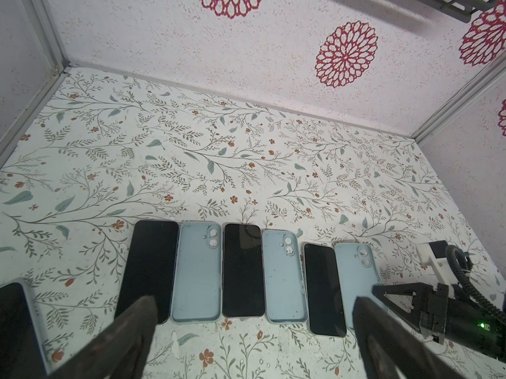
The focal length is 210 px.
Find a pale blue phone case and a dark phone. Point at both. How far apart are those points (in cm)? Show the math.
Pale blue phone case: at (284, 287), depth ~ 37.6 cm
Dark phone: at (151, 257), depth ~ 33.6 cm
Offset across the image ~ 22.4 cm
Depth offset = 37.6 - 33.6 = 4.0 cm
Straight-line distance = sqrt(offset across the image**2 + depth offset**2) = sqrt(22.4**2 + 4.0**2) = 22.8 cm
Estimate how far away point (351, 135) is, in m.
0.709
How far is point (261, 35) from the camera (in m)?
0.550
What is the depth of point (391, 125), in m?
0.823
